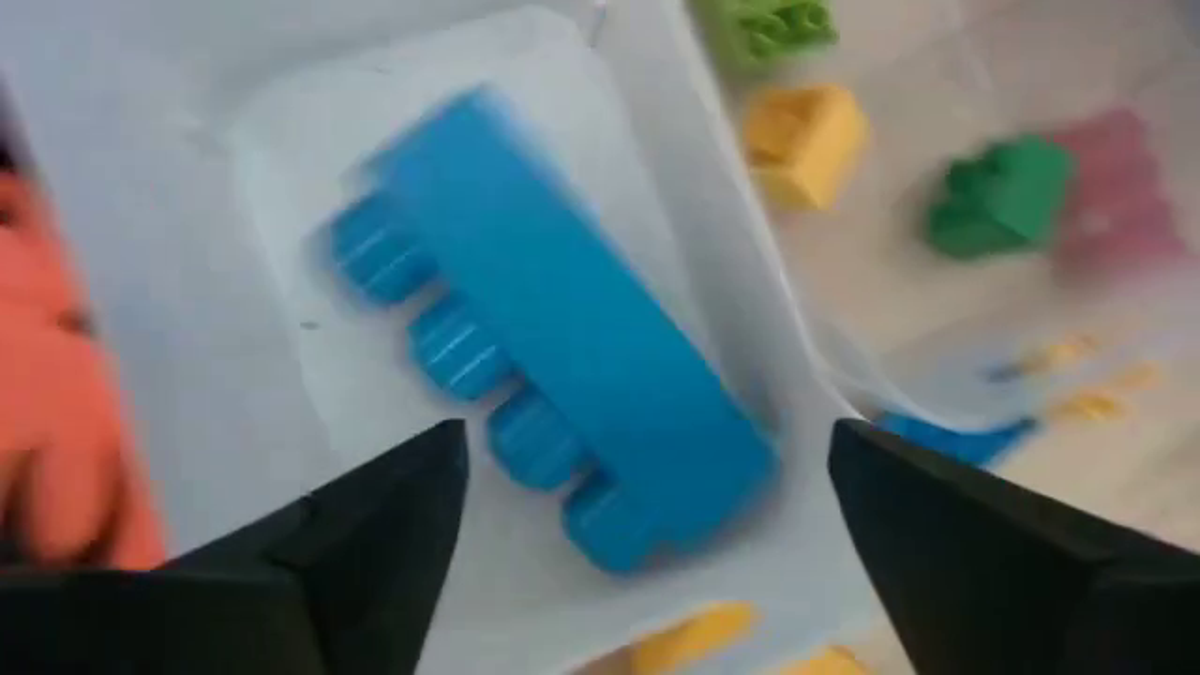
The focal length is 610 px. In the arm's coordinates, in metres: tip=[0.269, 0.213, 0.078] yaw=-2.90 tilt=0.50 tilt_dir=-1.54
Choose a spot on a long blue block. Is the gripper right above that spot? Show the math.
Long blue block: pixel (623, 415)
Going straight down, the gripper lands at: (621, 443)
Offset right in the picture ≈ 0.000 m
Offset up in the picture ≈ 0.007 m
Picture right, in the arm's axes = (cos(yaw), sin(yaw)) = (cos(-2.90), sin(-2.90)) = (-0.971, -0.239)
Picture up, in the arm's axes = (-sin(yaw), cos(yaw)) = (0.239, -0.971)
Move = offset right * picture right + offset up * picture up = 0.000 * (-0.971, -0.239) + 0.007 * (0.239, -0.971) = (0.002, -0.007) m
New position = tip + move = (0.269, 0.213) + (0.002, -0.007) = (0.271, 0.206) m
Distance to move = sqrt(0.002^2 + (-0.007)^2) = 0.007 m
Lined up (within 0.02 m)? 0.007 < 0.02, so yes
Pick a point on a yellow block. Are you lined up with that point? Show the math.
Yellow block: pixel (807, 128)
Going straight down, the gripper lands at: (621, 443)
Offset right in the picture ≈ 0.052 m
Offset up in the picture ≈ 0.087 m
Picture right, in the arm's axes = (cos(yaw), sin(yaw)) = (cos(-2.90), sin(-2.90)) = (-0.971, -0.239)
Picture up, in the arm's axes = (-sin(yaw), cos(yaw)) = (0.239, -0.971)
Move = offset right * picture right + offset up * picture up = 0.052 * (-0.971, -0.239) + 0.087 * (0.239, -0.971) = (-0.030, -0.097) m
New position = tip + move = (0.269, 0.213) + (-0.030, -0.097) = (0.239, 0.116) m
Distance to move = sqrt((-0.030)^2 + (-0.097)^2) = 0.102 m
Lined up (within 0.02 m)? 0.102 >= 0.02, so no
